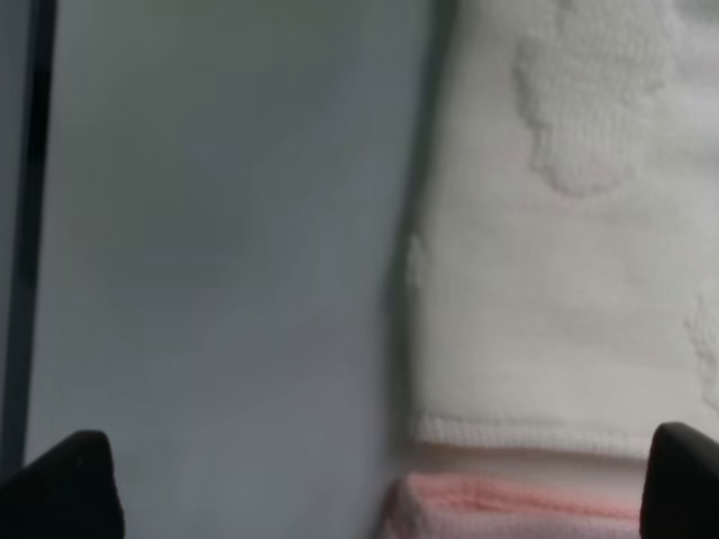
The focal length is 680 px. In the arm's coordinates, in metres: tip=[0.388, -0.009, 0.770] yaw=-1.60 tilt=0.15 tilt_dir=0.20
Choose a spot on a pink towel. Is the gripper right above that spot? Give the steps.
Pink towel: at (447, 505)
Going straight down, the gripper lands at: (373, 370)
Error right in the picture: about 0.016 m
Error up in the picture: about -0.026 m
Picture right, in the arm's axes = (cos(yaw), sin(yaw)) = (cos(-1.60), sin(-1.60)) = (-0.029, -1.000)
Picture up, in the arm's axes = (-sin(yaw), cos(yaw)) = (1.000, -0.029)
Move = error right * picture right + error up * picture up = 0.016 * (-0.029, -1.000) + (-0.026) * (1.000, -0.029) = (-0.026, -0.015) m
Target = tip + move = (0.388, -0.009) + (-0.026, -0.015) = (0.362, -0.024) m
Distance to move = sqrt((-0.026)^2 + (-0.015)^2) = 0.030 m
Lined up (within 0.02 m)? 0.030 >= 0.02, so no
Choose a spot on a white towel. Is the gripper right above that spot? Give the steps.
White towel: at (565, 257)
Going straight down, the gripper lands at: (373, 370)
Error right in the picture: about 0.039 m
Error up in the picture: about 0.026 m
Picture right, in the arm's axes = (cos(yaw), sin(yaw)) = (cos(-1.60), sin(-1.60)) = (-0.029, -1.000)
Picture up, in the arm's axes = (-sin(yaw), cos(yaw)) = (1.000, -0.029)
Move = error right * picture right + error up * picture up = 0.039 * (-0.029, -1.000) + 0.026 * (1.000, -0.029) = (0.025, -0.040) m
Target = tip + move = (0.388, -0.009) + (0.025, -0.040) = (0.413, -0.049) m
Distance to move = sqrt(0.025^2 + (-0.040)^2) = 0.047 m
Lined up (within 0.02 m)? 0.047 >= 0.02, so no
